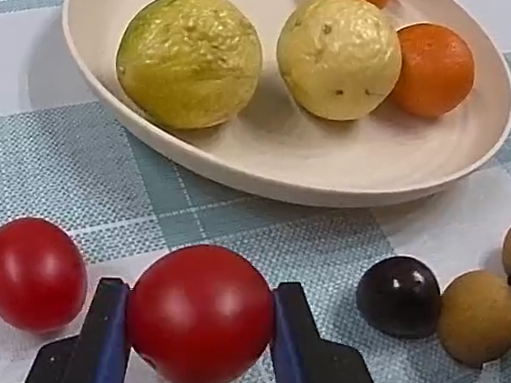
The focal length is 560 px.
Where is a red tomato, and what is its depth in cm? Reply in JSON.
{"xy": [199, 314], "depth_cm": 10.1}
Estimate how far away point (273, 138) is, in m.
0.241
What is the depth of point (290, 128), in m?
0.248
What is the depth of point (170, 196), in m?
0.225
